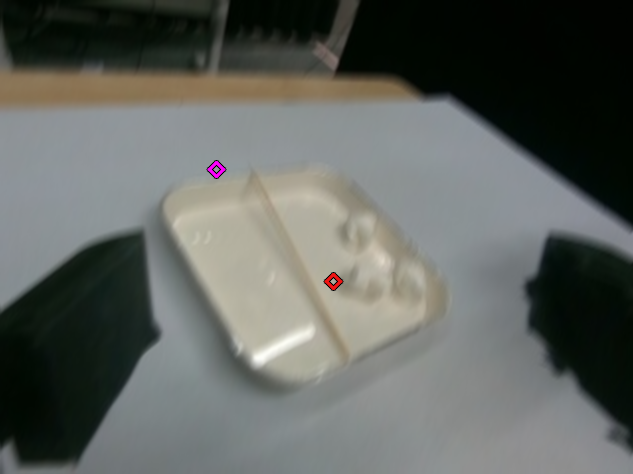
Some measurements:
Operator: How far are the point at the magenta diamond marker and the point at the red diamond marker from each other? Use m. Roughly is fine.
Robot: 0.13
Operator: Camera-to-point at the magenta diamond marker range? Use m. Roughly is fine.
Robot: 0.33
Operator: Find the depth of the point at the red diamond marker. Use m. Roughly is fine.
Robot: 0.28
